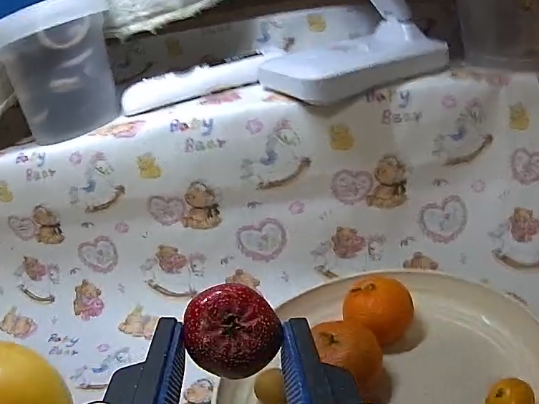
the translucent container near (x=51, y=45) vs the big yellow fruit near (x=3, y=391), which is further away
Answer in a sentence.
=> Between the translucent container near (x=51, y=45) and the big yellow fruit near (x=3, y=391), the one lying at greater depth is the translucent container.
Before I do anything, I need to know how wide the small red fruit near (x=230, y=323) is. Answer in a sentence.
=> The small red fruit near (x=230, y=323) is approximately 2.6 cm in width.
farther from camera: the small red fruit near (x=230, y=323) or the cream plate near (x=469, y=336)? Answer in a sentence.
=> Of the small red fruit near (x=230, y=323) and the cream plate near (x=469, y=336), the one with the larger depth is the cream plate.
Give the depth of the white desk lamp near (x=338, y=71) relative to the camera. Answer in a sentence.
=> The white desk lamp near (x=338, y=71) lies at roughly 25.2 cm from the camera.
